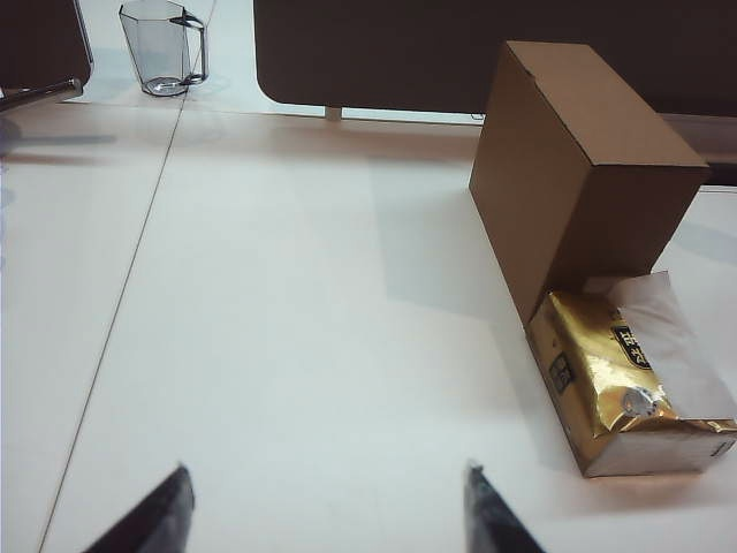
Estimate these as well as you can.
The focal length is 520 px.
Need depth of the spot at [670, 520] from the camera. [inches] approximately 14.3 inches
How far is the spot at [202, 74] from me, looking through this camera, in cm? approximately 74.5 centimetres
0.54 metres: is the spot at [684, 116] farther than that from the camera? yes
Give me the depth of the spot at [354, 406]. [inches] approximately 15.9 inches
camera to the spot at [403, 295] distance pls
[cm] approximately 49.8 centimetres
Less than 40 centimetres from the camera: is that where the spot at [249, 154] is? no
